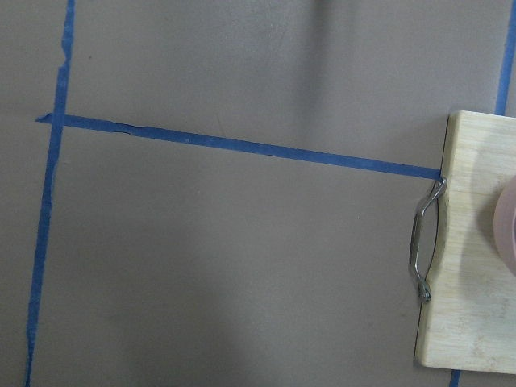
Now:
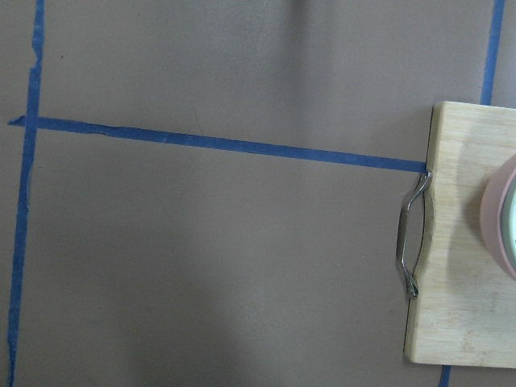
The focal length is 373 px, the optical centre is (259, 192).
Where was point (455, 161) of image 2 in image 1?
[470, 169]
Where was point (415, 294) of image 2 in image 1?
[427, 299]
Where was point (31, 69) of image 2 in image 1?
[60, 69]
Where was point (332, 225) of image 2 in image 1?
[347, 228]
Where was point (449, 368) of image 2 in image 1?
[459, 373]
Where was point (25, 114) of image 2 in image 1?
[52, 111]
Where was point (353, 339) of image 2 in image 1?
[365, 341]
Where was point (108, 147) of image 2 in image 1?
[131, 146]
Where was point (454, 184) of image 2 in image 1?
[468, 191]
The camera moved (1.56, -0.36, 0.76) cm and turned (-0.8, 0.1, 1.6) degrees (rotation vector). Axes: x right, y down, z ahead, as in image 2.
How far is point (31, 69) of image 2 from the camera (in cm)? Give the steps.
Match in image 1: (60, 69)
Lens distortion: small
Corrected for the turn = (60, 69) rotated by (0.8, -0.1, -1.6) degrees = (55, 69)
Parallax in x = 55 - 31 = 24 px
Pixels from centre = 55 - 259 = -204 px
Depth = (focal length * move right - pixels from centre * move ahead) / parallax = (373 * 1.56 - (-204) * 0.76) / 24 = (581.88 - (-155.04)) / 24 = 736.92 / 24 = 30.7 cm
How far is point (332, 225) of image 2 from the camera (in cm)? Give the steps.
Match in image 1: (347, 228)
Lens distortion: small
Corrected for the turn = (347, 228) rotated by (0.8, -0.1, -1.6) degrees = (347, 220)
Parallax in x = 347 - 332 = 15 px
Pixels from centre = 347 - 259 = 88 px
Depth = (focal length * move right - pixels from centre * move ahead) / parallax = (373 * 1.56 - 88 * 0.76) / 15 = (581.88 - 66.88) / 15 = 515 / 15 = 34.3 cm
